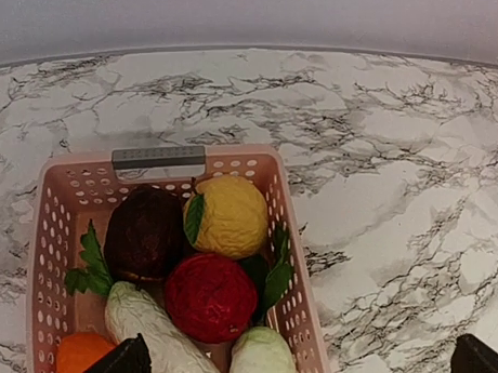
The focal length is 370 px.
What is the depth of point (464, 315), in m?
0.359
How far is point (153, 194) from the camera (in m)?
0.295
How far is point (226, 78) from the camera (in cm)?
46.4
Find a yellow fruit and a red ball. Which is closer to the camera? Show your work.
Yellow fruit: pixel (232, 230), depth: about 28.2 cm
Red ball: pixel (210, 297), depth: about 24.6 cm
Comparison: 24.6 < 28.2
Answer: red ball
